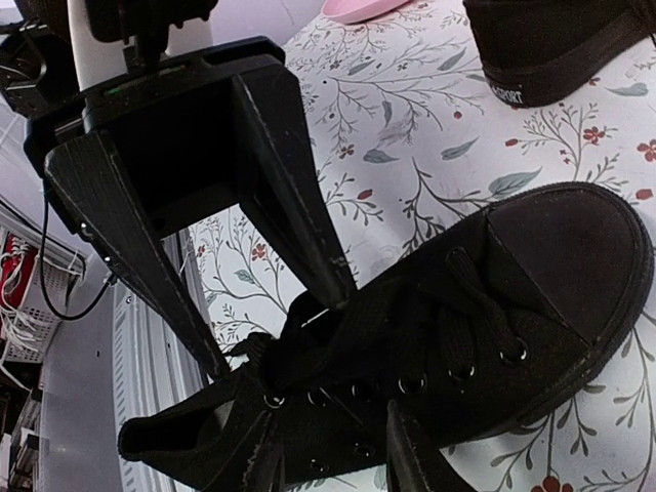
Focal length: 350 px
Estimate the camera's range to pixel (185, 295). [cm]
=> 8.2 cm
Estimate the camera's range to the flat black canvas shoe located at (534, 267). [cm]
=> 10.2 cm
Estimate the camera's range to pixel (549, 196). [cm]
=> 11.3 cm
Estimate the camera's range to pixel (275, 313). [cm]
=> 22.5 cm
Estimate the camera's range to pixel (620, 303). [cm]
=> 8.1 cm
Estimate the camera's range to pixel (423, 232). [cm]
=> 18.8 cm
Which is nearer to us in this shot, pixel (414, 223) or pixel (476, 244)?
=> pixel (476, 244)
